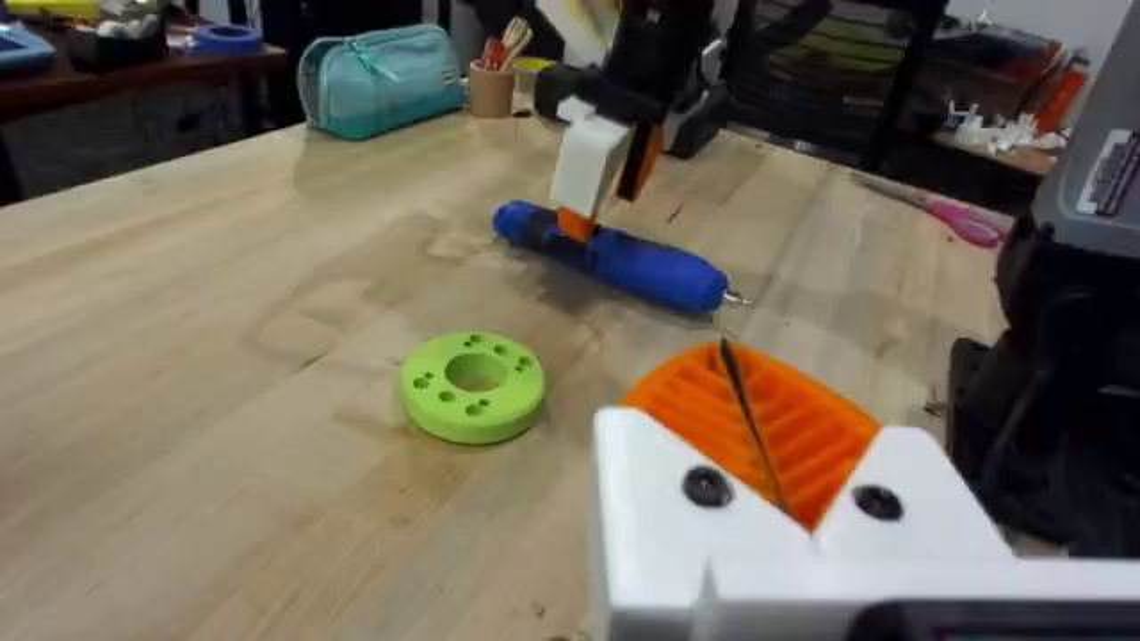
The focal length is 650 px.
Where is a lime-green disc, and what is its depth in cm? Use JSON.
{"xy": [472, 380], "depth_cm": 42.3}
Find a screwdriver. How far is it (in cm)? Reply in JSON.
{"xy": [638, 266], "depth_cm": 52.2}
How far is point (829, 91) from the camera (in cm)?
153.1
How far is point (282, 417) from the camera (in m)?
0.380
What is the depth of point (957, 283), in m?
0.651
